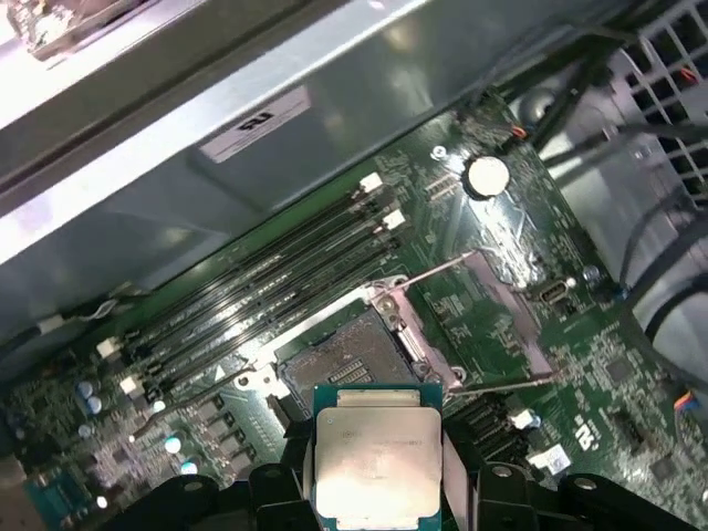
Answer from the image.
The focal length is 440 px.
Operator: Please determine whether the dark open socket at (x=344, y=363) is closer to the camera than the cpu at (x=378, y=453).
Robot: no
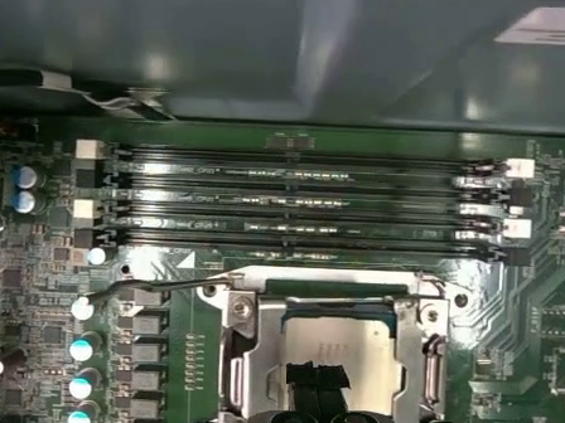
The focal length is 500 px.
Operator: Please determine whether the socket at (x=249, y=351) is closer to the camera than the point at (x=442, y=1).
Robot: no
